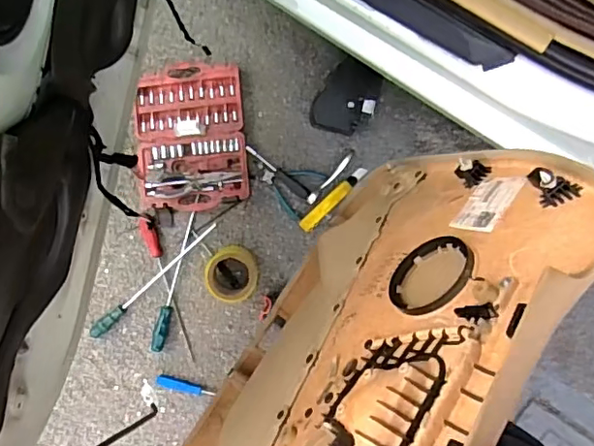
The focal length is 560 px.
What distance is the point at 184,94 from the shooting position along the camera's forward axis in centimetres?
121.0

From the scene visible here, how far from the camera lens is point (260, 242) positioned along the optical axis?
1237 mm

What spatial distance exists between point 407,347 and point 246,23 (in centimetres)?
86.8

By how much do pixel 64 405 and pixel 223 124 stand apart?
74.6cm

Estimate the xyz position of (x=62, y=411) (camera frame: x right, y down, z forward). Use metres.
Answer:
(-0.545, 0.438, 1.278)

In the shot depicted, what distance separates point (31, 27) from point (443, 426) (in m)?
0.56

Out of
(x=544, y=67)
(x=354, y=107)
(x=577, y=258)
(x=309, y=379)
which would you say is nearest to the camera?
(x=577, y=258)

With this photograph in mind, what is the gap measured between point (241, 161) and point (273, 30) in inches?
11.53

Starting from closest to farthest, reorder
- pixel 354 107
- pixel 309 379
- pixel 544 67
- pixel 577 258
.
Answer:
pixel 577 258
pixel 309 379
pixel 544 67
pixel 354 107

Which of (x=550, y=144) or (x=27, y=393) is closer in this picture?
(x=27, y=393)

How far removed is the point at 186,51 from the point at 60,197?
1.987ft

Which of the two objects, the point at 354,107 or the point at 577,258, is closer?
the point at 577,258

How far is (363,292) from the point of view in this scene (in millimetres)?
760

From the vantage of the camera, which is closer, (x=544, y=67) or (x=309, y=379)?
(x=309, y=379)

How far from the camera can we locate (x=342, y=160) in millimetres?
1204

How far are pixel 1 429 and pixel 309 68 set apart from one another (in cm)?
87.9

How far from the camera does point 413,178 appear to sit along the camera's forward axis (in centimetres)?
88.0

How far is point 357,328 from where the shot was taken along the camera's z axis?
717mm

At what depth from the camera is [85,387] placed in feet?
4.18

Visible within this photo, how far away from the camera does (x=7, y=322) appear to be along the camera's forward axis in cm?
66.9

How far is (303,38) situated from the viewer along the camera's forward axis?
3.933 ft

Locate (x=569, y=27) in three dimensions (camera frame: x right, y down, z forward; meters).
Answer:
(0.382, -0.275, 0.799)

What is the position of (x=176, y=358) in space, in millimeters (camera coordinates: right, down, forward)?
(-272, 306, 1255)
